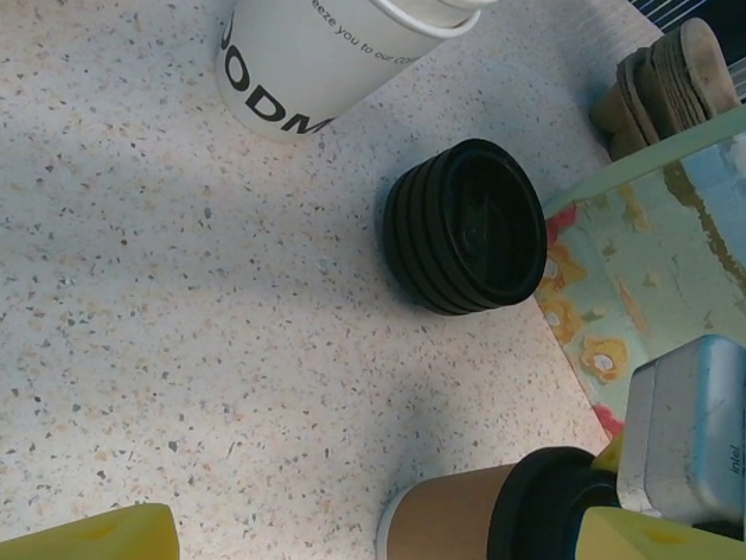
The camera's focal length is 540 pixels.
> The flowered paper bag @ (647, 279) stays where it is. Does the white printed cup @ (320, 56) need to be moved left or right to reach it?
Right
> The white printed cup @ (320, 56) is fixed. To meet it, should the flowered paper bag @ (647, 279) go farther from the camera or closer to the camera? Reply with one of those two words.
Closer
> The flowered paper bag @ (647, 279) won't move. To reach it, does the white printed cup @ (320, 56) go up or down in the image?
Down
